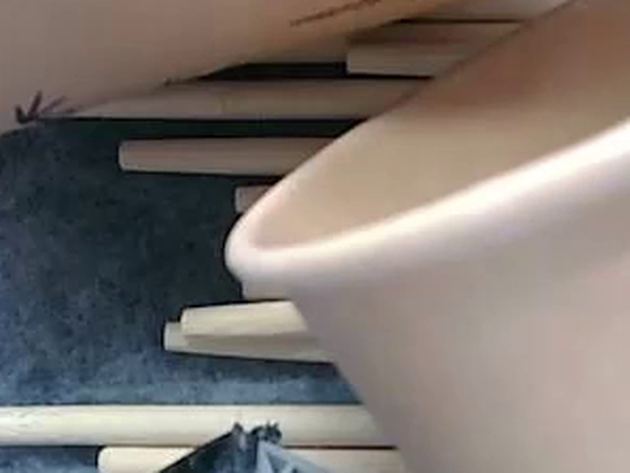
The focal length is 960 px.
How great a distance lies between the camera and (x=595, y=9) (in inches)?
4.70

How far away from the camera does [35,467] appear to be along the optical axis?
13.0cm

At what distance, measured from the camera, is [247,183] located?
0.447ft

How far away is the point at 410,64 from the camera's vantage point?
0.134 meters

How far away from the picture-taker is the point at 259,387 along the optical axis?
13.1 centimetres

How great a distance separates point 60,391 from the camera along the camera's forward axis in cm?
13.2

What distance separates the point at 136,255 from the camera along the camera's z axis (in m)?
0.135

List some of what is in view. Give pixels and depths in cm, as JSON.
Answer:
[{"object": "chopstick", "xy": [81, 423], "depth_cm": 12.7}]

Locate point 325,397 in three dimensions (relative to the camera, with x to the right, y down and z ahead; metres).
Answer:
(0.001, 0.022, 0.130)

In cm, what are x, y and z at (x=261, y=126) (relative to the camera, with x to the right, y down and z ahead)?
(-0.8, -1.6, 13.7)

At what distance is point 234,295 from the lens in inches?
5.24

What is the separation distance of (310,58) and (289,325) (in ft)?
0.124

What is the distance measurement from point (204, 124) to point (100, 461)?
50 mm
